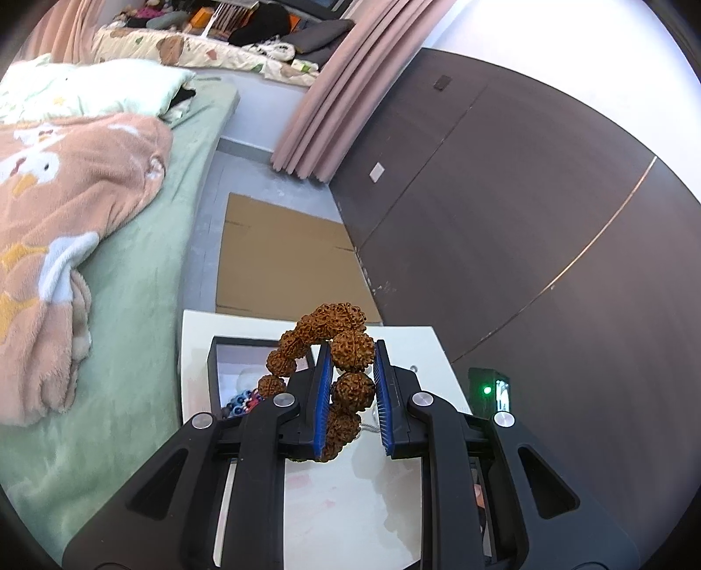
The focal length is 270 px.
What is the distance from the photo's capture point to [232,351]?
250mm

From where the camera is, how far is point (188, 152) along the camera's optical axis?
494 millimetres

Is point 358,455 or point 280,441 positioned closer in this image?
point 280,441

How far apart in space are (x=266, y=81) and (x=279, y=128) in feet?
1.103

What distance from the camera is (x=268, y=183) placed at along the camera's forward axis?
1471 mm

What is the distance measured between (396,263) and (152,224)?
3.222 feet

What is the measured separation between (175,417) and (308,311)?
805 mm

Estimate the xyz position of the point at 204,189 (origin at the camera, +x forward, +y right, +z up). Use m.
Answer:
(1.136, -0.722, 0.455)

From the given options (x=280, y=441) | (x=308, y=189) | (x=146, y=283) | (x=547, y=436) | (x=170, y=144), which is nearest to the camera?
(x=280, y=441)

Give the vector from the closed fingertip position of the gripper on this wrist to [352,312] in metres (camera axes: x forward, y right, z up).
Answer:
(0.007, 0.001, 0.019)

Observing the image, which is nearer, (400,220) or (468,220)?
(468,220)

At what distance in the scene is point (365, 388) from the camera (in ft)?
0.357

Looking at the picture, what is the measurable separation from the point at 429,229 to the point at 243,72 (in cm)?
134.0

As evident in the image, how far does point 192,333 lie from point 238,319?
6.5 cm

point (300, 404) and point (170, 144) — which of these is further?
point (170, 144)

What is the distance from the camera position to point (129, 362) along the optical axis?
20.4 cm

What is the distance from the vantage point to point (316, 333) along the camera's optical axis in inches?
5.32

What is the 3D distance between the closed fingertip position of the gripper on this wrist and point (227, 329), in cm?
22.8

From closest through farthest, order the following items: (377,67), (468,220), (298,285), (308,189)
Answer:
1. (468,220)
2. (298,285)
3. (377,67)
4. (308,189)

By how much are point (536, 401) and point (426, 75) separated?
1.601 m

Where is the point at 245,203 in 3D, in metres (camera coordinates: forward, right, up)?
(1.238, -0.526, 0.391)

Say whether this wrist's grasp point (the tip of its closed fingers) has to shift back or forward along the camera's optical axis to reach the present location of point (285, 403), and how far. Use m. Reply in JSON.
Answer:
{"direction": "back", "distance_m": 0.055}

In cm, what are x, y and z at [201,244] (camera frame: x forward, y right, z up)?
(92.3, -57.5, 14.1)

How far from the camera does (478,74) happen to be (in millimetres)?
859

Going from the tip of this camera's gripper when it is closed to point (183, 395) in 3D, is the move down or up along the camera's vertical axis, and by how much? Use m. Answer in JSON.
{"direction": "down", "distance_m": 0.082}

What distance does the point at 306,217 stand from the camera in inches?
56.06

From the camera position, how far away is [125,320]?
0.744ft
